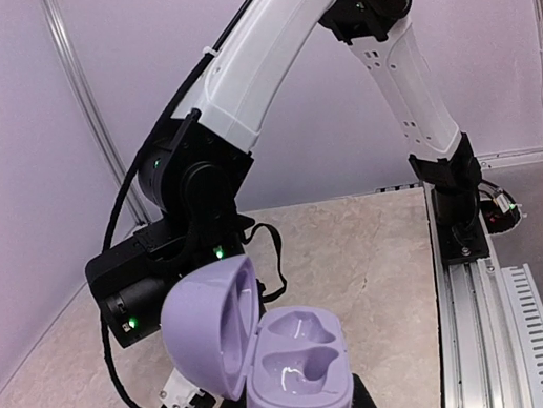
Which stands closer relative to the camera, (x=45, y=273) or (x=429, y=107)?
(x=429, y=107)

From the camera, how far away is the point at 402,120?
1.404ft

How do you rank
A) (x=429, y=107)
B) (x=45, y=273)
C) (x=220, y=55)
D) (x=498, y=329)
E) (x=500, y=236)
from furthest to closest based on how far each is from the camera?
(x=45, y=273), (x=500, y=236), (x=429, y=107), (x=498, y=329), (x=220, y=55)

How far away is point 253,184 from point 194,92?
1.948ft

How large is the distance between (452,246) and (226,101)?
1.278ft

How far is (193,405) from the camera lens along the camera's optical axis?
271mm

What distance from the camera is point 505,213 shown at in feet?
1.64

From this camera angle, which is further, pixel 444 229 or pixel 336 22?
pixel 444 229

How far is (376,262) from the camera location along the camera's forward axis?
20.64 inches

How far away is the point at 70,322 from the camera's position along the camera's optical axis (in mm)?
636

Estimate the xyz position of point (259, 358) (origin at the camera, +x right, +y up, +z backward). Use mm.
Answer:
(-3, -33, -75)

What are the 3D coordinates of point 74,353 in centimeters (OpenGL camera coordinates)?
(-34.6, -25.7, -54.7)

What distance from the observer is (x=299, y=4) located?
0.27 metres

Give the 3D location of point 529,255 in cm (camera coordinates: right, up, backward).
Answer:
(34.7, -6.8, -41.2)

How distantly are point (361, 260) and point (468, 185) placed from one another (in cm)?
19.2

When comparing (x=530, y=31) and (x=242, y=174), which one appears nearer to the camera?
(x=242, y=174)

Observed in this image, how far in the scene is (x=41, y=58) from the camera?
723 mm

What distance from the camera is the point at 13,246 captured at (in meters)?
0.63

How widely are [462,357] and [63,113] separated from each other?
3.026ft

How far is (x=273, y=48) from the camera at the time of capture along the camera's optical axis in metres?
0.27

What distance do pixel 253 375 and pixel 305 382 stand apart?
0.01 m

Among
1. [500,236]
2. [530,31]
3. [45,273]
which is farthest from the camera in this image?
[45,273]

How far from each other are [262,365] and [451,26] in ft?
2.24
